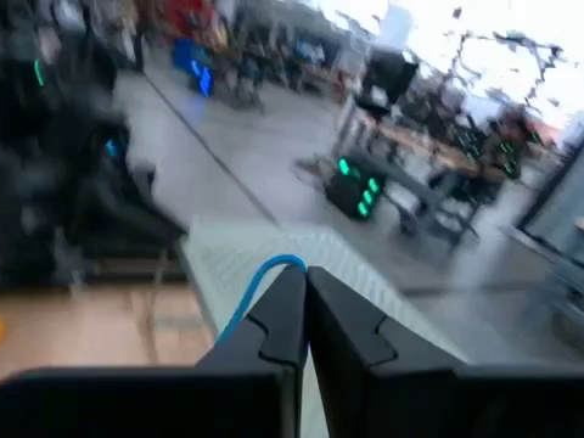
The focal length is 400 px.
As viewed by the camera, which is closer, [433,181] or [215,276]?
[215,276]

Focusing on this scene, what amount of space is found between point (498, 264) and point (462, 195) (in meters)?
0.894

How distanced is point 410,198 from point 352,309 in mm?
3795

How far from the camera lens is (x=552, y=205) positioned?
15.067ft

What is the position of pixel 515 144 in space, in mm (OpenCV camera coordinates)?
(1821, -613, 3325)

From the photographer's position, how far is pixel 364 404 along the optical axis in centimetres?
6.4

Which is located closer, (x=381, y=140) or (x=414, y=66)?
(x=414, y=66)

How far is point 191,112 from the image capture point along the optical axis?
482.8cm

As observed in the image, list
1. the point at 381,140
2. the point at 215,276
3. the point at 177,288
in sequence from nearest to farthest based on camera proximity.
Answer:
the point at 215,276 → the point at 177,288 → the point at 381,140

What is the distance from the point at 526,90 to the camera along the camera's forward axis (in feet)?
11.013

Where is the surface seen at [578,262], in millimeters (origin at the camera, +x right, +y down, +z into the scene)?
(1885, 285, 2701)

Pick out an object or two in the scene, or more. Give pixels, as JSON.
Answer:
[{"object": "blue rubber band", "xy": [248, 292]}]

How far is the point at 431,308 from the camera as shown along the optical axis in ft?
8.417

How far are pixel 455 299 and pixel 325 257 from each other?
2610 mm

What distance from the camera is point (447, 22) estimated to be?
4254 millimetres

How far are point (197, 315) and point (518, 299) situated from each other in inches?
129.53

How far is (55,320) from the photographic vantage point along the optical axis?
43.3 cm

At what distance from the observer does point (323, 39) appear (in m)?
4.975
